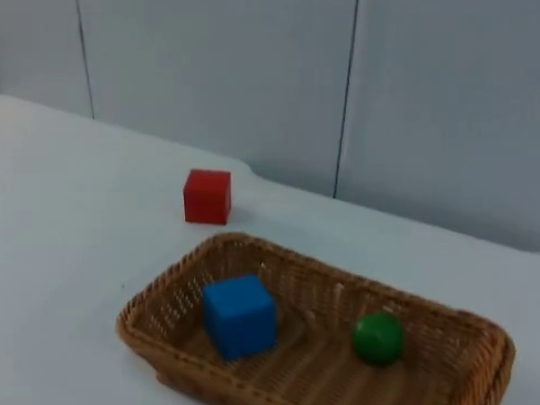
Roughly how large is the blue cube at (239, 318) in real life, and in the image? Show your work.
True size: about 7.0 cm
Edge pixels: (230, 278), (249, 355)
Apparent size = sqrt((249 - 230)^2 + (355 - 278)^2) = 79 px
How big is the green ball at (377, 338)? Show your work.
True size: about 4.4 cm
Edge pixels: (377, 313), (377, 365)
Apparent size = 365 - 313 = 52 px
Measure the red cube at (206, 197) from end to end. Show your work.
True size: about 6.2 cm
Edge pixels: (205, 222), (209, 170)
Apparent size = sqrt((209 - 205)^2 + (222 - 170)^2) = 52 px
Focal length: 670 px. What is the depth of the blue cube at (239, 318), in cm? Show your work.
Depth = focal length * true size / apparent size = 670 * 7.0 / 79 = 59.4 cm
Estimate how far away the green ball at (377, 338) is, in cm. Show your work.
Depth = focal length * true size / apparent size = 670 * 4.4 / 52 = 56.7 cm
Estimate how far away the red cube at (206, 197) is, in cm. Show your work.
Depth = focal length * true size / apparent size = 670 * 6.2 / 52 = 79.9 cm
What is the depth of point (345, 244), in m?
0.76
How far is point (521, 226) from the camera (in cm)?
77.0
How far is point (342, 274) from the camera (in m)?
0.61
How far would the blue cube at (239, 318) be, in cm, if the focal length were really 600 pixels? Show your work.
Depth = focal length * true size / apparent size = 600 * 7.0 / 79 = 53.2 cm
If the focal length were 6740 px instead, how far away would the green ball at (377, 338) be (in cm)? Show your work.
Depth = focal length * true size / apparent size = 6740 * 4.4 / 52 = 570.3 cm
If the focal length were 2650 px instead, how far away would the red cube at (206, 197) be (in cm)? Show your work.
Depth = focal length * true size / apparent size = 2650 * 6.2 / 52 = 316.0 cm
